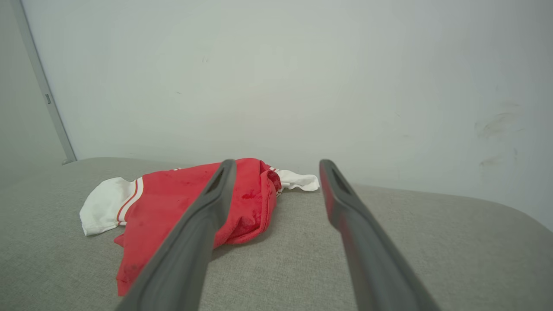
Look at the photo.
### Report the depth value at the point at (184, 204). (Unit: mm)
297 millimeters

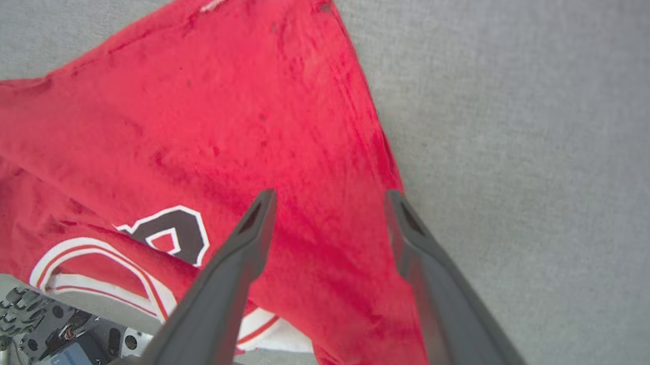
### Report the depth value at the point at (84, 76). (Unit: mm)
199 millimeters

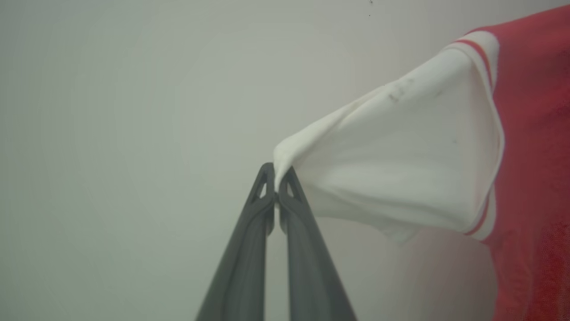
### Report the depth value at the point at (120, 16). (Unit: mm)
294 millimeters

